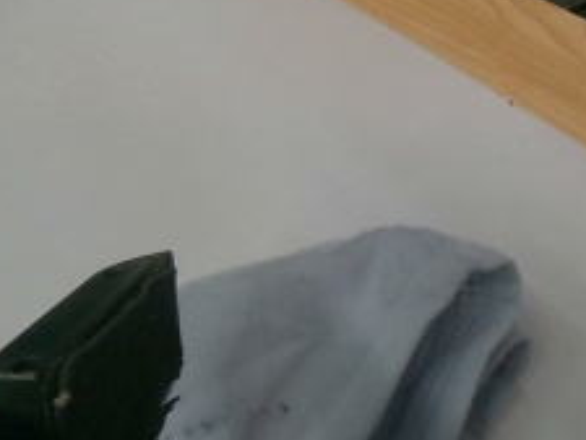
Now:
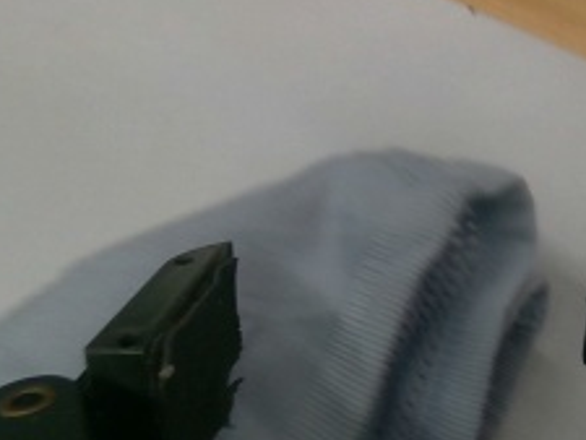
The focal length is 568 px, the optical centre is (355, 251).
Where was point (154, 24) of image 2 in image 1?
[251, 88]
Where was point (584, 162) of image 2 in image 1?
[583, 242]
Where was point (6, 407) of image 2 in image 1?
on the gripper
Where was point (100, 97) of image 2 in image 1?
[203, 145]
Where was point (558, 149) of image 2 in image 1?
[564, 229]
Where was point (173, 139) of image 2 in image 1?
[257, 186]
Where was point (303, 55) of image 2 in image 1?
[367, 127]
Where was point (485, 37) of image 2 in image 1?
[518, 127]
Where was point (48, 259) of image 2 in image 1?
hidden
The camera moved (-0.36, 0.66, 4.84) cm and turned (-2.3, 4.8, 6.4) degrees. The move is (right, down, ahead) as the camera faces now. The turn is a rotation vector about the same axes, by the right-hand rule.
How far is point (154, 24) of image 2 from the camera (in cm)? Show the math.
Same point in image 1: (251, 88)
Lens distortion: small
With the camera's turn undone = (251, 88) rotated by (2.3, -4.8, -6.4) degrees = (180, 75)
Disparity in y = 75 - 24 = 51 px
Pixels from centre = 75 - 251 = -176 px
Depth = (focal length × move down - pixels from centre × move ahead) / disparity = (568 × 0.66 - (-176) × 4.84) / 51 = (374.88 - (-851.84)) / 51 = 1226.72 / 51 = 24.1 cm
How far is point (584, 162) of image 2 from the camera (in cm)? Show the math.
Same point in image 1: (583, 242)
Lens distortion: small
With the camera's turn undone = (583, 242) rotated by (2.3, -4.8, -6.4) degrees = (526, 198)
Disparity in x = 526 - 584 = -58 px
Pixels from centre = 526 - 355 = 171 px
Depth = (focal length × move right - pixels from centre × move ahead) / disparity = (568 × (-0.36) - 171 × 4.84) / (-58) = (-204.48 - 827.64) / (-58) = -1032.12 / (-58) = 17.8 cm
